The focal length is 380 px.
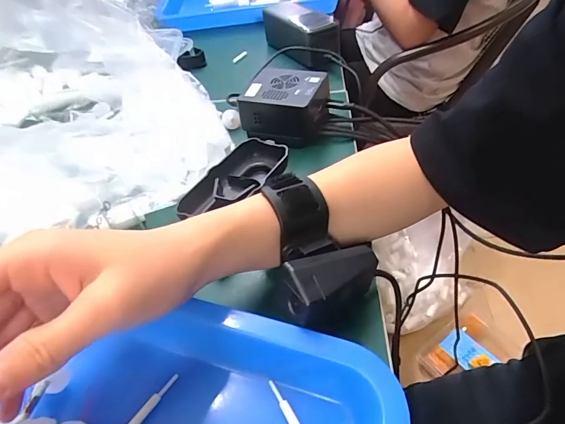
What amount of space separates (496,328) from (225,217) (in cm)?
97.7

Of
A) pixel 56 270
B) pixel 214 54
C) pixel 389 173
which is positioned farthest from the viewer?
pixel 214 54

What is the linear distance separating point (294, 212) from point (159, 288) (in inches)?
3.60

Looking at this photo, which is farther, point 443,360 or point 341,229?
point 443,360

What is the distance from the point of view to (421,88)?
0.965 meters

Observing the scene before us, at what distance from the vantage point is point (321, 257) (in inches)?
9.20

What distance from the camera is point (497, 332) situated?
94.7 cm

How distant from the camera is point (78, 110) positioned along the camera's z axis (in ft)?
1.608

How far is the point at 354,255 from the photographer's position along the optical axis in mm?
244

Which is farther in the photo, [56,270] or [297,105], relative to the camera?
[297,105]

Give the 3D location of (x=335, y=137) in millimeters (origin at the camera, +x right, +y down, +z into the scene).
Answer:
(56, -78, 395)

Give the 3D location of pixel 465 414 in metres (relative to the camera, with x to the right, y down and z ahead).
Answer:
(0.187, 0.207, 0.377)

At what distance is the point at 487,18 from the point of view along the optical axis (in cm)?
77.0

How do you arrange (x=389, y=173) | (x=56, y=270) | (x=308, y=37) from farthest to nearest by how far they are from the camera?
(x=308, y=37) > (x=389, y=173) > (x=56, y=270)

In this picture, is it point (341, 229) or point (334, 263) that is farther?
point (341, 229)

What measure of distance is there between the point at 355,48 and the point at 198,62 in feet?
2.462

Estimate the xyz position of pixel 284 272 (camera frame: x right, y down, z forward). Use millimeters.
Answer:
(1, 35, 220)

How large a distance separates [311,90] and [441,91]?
753 millimetres

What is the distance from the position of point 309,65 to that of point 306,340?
1.326ft

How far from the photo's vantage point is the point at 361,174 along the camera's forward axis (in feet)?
0.898

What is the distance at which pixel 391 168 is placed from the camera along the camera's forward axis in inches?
10.97

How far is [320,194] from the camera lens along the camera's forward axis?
0.248m
